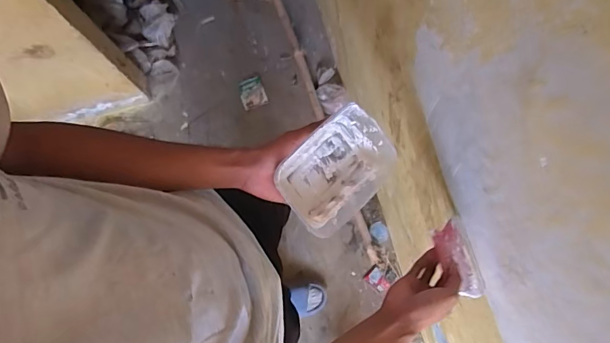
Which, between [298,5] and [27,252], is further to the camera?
[298,5]

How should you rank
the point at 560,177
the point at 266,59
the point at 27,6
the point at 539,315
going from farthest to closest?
the point at 266,59 > the point at 27,6 > the point at 539,315 > the point at 560,177

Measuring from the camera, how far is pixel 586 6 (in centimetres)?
27.9

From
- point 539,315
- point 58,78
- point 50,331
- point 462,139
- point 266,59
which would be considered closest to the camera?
point 50,331

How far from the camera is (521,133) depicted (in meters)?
0.41

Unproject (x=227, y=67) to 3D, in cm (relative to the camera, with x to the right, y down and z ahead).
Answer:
(-29.7, -39.6, 162.9)

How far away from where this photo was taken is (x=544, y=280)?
0.44m

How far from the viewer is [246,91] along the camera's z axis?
1.60 m

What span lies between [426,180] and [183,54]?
3.946ft

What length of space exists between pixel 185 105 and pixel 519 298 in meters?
1.41

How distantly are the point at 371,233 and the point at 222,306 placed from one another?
104.8cm

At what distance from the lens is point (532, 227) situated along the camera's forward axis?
17.14 inches

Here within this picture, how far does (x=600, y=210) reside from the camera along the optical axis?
12.43 inches

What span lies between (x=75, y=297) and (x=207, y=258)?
0.541 ft

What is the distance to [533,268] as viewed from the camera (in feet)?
1.50

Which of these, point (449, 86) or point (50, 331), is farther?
point (449, 86)

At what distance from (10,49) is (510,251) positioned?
134.6cm

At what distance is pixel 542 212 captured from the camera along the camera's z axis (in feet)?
1.34

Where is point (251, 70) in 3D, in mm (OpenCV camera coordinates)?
(-202, -383, 1613)

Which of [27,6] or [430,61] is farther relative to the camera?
[27,6]

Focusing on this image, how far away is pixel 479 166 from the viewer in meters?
0.53

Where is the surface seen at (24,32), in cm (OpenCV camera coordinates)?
(-73.5, -36.5, 114.2)

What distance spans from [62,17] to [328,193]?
0.93 metres
